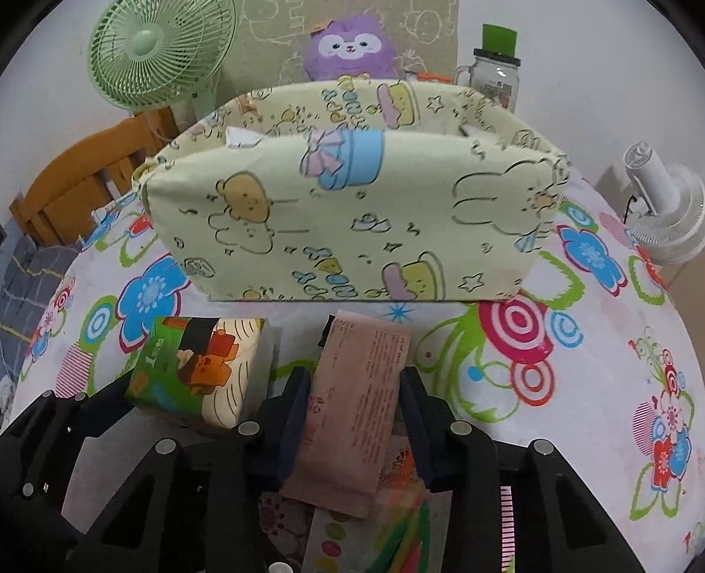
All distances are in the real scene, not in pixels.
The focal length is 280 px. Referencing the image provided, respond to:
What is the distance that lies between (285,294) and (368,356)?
6.0 cm

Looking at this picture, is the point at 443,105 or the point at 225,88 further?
the point at 225,88

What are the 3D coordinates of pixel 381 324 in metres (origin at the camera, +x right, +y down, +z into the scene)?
(0.015, 0.019, 0.141)

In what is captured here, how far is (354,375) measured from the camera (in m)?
0.12

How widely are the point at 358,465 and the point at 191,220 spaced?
126mm

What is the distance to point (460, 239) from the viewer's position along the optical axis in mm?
118

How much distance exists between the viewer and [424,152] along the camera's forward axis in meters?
0.09

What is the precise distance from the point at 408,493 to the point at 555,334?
12.7 centimetres

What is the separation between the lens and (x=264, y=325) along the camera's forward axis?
0.409ft

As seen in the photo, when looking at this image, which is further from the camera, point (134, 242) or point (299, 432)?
point (134, 242)

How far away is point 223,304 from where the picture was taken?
0.557ft

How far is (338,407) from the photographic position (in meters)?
0.11

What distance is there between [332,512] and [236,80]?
619 millimetres

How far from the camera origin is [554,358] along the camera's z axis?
0.13 m

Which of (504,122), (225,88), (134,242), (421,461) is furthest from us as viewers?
(225,88)

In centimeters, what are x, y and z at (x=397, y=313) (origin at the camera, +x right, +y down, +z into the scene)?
(2.5, 1.5, 16.0)

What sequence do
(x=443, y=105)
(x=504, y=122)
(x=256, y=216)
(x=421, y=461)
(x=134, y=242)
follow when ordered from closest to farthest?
(x=421, y=461)
(x=256, y=216)
(x=504, y=122)
(x=443, y=105)
(x=134, y=242)

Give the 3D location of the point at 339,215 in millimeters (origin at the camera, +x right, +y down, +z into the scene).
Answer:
(-5, -28, 109)

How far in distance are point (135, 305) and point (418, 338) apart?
213 mm

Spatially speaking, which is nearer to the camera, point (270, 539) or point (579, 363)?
point (270, 539)

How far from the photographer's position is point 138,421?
0.388 ft

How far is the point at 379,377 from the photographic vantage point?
0.394 ft

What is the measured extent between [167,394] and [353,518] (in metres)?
0.10
